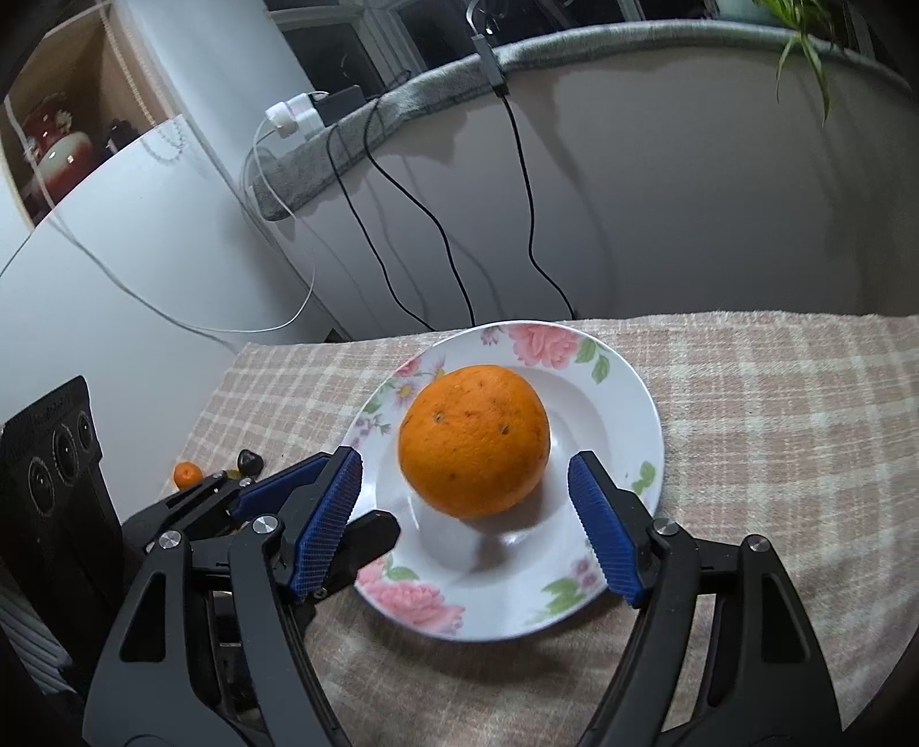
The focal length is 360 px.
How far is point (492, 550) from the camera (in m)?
0.157
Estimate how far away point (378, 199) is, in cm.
41.2
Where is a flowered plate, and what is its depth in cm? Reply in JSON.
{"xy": [626, 397], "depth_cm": 15.7}
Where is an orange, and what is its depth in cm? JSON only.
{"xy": [474, 440], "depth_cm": 14.0}
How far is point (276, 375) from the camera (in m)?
0.370
